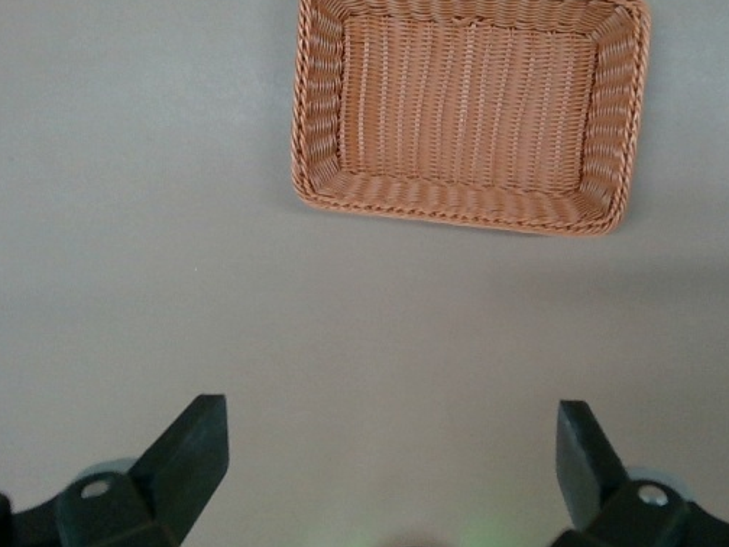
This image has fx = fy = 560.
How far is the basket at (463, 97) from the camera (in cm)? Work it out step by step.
Actual size ~ 34.4 cm
Edge pixels: (295, 80), (640, 116)
Apparent size = sqrt((640 - 295)**2 + (116 - 80)**2) = 347 px
Depth = focal length * actual size / apparent size = 560 * 34.4 / 347 = 55.5 cm
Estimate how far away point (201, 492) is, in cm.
13.6
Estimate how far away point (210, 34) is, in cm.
61.2
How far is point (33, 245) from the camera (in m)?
0.655
